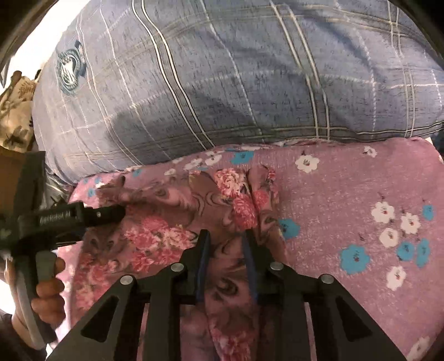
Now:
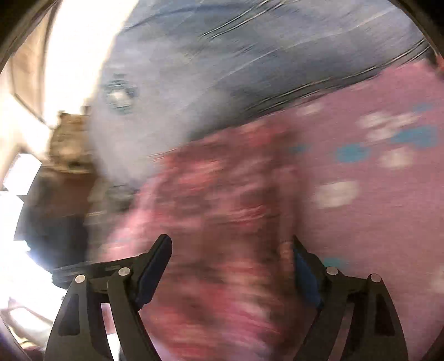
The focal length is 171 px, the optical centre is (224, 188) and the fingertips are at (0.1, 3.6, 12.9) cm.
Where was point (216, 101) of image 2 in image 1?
[179, 109]
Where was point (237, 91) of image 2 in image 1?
[210, 105]
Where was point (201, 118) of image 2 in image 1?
[153, 126]
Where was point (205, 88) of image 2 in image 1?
[170, 88]
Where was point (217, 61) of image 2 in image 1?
[197, 57]
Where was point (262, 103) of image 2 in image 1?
[237, 131]
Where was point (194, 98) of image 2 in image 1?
[151, 98]
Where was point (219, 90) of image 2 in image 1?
[188, 97]
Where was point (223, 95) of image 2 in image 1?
[190, 104]
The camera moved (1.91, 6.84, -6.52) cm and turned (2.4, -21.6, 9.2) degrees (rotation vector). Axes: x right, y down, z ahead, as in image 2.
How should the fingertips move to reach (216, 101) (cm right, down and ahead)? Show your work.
Match in image 1: (179, 109)
Lens distortion: too large to triangulate
Estimated depth ≈ 27.7 cm
Right of the camera ≈ -1.5 cm
Down from the camera ≈ -15.6 cm
Offset = (right, down, depth) - fingertips = (-1.5, -15.6, 27.7) - (0.1, 3.6, 12.9) = (-1.6, -19.2, 14.8) cm
Between the fingers? no
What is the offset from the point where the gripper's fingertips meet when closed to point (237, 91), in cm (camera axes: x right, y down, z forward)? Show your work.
Match in image 1: (210, 105)
Lens distortion: too large to triangulate
Estimated depth ≈ 24.9 cm
Right of the camera ≈ 2.1 cm
Down from the camera ≈ -16.1 cm
Offset = (right, down, depth) - fingertips = (2.1, -16.1, 24.9) - (0.1, 3.6, 12.9) = (2.0, -19.7, 12.0) cm
Between the fingers? no
